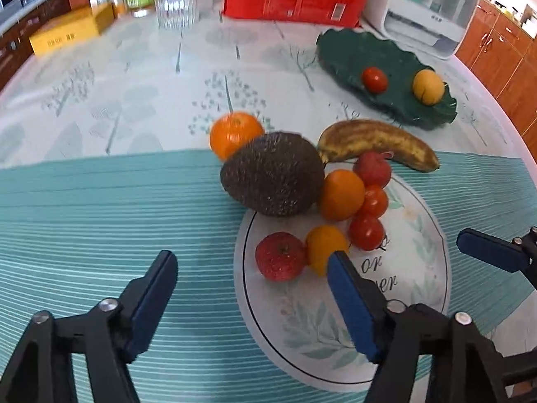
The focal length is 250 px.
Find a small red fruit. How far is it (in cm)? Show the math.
Location: (281, 257)
Edges: (256, 263), (306, 250)
Apparent size = √((306 − 256)² + (263 − 250)²) = 52 px
Actual size ≈ 3.3 cm
Depth = focal length × actual size / apparent size = 250 × 3.3 / 52 = 15.9 cm
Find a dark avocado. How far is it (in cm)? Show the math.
Location: (274, 175)
Edges: (238, 201), (317, 151)
Apparent size = √((317 − 238)² + (201 − 151)²) = 93 px
Actual size ≈ 6.4 cm
Depth = focal length × actual size / apparent size = 250 × 6.4 / 93 = 17.2 cm
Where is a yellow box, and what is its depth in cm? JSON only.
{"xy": [82, 24], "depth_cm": 33.5}
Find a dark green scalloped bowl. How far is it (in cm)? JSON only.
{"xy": [345, 52], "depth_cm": 33.6}
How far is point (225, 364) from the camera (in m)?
0.138
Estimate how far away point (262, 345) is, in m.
0.146
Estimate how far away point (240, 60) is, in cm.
31.2
